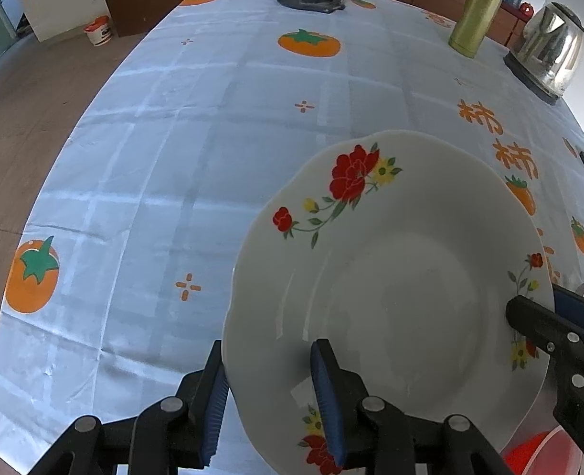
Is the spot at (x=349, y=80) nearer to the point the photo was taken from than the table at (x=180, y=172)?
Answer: No.
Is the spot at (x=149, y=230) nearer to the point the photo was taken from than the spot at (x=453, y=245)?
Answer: No.
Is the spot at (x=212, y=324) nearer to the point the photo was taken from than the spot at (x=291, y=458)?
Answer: No.
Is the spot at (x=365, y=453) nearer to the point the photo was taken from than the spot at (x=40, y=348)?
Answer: Yes.
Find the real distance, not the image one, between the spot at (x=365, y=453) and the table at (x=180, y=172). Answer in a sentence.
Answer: In the real scene, the spot at (x=365, y=453) and the table at (x=180, y=172) are separated by 25.8 cm, point to point.
